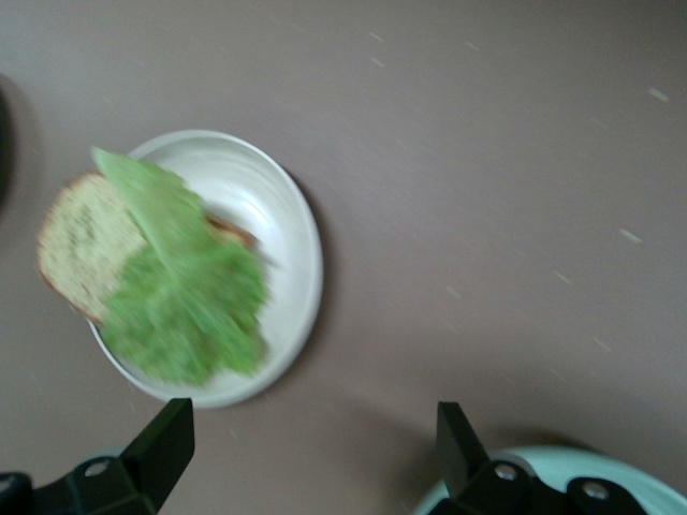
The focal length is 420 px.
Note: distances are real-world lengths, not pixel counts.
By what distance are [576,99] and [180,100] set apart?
29.4 cm

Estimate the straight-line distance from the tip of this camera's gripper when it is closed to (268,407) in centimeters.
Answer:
16.4

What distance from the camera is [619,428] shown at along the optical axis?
25.3cm

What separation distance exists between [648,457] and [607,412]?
0.109ft

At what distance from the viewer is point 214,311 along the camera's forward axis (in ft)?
0.962

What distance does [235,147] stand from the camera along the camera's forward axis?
30.0 cm

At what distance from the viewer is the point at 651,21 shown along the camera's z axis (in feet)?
0.839

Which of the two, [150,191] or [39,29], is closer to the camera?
[150,191]

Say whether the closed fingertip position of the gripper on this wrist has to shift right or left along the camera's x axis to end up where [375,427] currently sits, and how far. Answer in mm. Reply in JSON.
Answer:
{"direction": "right", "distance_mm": 31}

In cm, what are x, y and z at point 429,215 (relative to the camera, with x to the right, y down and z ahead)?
(5.7, -3.0, 28.6)

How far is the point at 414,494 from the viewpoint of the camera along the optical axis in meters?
0.282

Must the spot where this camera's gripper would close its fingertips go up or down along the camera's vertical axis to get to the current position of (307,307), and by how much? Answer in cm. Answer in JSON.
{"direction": "up", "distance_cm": 2.7}

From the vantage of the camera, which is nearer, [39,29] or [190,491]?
[190,491]

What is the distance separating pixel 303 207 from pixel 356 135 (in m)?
0.069

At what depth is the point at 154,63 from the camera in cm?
34.4

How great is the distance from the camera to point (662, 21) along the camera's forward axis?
25.4cm

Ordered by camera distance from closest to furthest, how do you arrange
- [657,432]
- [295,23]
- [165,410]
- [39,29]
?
[165,410], [657,432], [295,23], [39,29]

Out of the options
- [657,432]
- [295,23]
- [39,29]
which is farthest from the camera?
[39,29]

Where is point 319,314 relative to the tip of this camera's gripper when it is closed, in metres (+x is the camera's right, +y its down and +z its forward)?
(-0.009, -0.019, 0.140)

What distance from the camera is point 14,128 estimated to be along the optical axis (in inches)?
14.94

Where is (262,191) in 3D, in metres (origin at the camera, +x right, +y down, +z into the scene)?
(-0.062, -0.050, 0.308)

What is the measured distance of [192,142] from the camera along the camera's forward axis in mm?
308

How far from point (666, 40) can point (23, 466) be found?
1.934 ft

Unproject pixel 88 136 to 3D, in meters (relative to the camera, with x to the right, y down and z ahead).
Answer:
(-0.225, -0.107, 0.359)

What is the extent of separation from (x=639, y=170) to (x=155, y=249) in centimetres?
32.8

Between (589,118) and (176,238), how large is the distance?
0.283 m

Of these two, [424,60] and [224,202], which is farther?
[224,202]
